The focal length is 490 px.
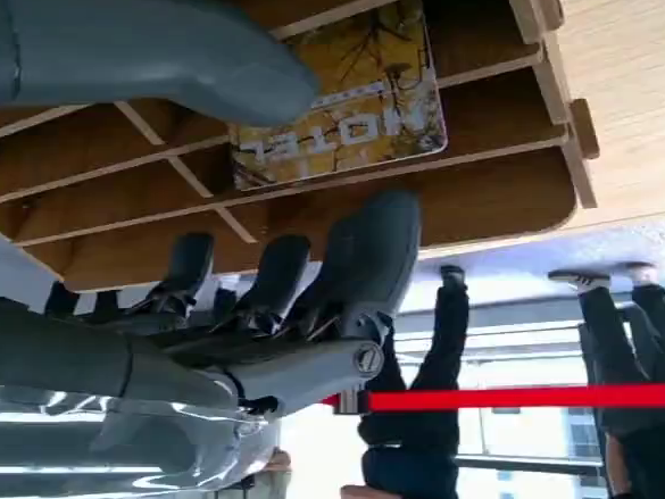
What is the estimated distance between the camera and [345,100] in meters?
0.135

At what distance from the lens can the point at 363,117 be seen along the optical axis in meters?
0.135

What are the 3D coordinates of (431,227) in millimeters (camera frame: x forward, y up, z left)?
(183, 8, -35)

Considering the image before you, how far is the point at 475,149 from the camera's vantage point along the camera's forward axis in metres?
0.152

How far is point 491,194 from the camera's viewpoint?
180 millimetres

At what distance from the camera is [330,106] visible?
0.137 m

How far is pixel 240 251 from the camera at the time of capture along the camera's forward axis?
0.656 ft

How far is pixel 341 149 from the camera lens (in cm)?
13.8

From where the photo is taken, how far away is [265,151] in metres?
0.144

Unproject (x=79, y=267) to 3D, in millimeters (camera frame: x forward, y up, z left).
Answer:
(225, -9, 121)

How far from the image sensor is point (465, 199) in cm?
18.2
